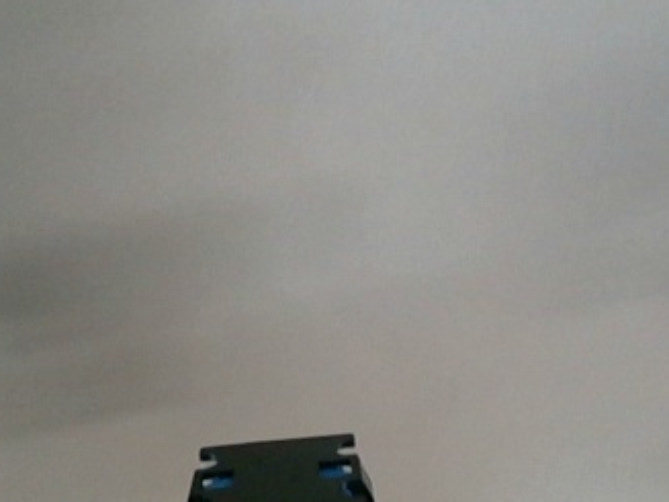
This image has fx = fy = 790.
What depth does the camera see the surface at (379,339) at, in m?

0.362 metres.

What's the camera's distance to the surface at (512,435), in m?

0.399 metres.

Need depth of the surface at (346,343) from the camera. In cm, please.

36.0 centimetres.

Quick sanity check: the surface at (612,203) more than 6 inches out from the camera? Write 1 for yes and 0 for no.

1

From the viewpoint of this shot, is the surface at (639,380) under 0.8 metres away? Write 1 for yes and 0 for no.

1

